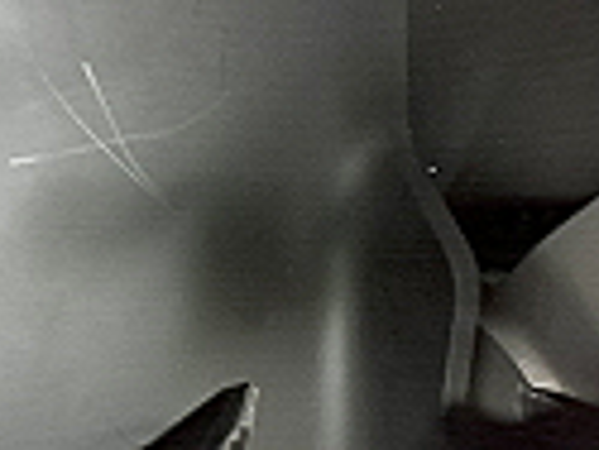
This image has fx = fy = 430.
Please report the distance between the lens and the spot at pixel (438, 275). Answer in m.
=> ~0.149 m.
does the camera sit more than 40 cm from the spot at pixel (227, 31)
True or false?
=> False.
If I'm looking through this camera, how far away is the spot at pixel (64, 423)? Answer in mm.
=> ~155 mm.
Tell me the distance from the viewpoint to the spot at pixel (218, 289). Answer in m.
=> ~0.165 m.
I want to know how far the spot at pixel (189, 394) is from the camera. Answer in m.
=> ~0.167 m.
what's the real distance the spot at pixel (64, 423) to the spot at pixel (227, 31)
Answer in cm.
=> ~15.2 cm.
